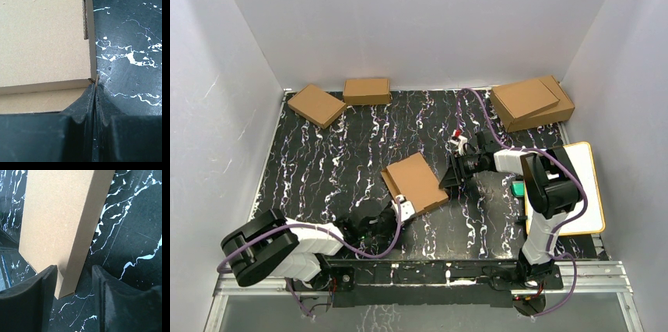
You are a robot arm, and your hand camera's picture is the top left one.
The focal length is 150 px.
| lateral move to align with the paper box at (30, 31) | left: 2.8 inches |
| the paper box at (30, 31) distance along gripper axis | 2.2 inches |
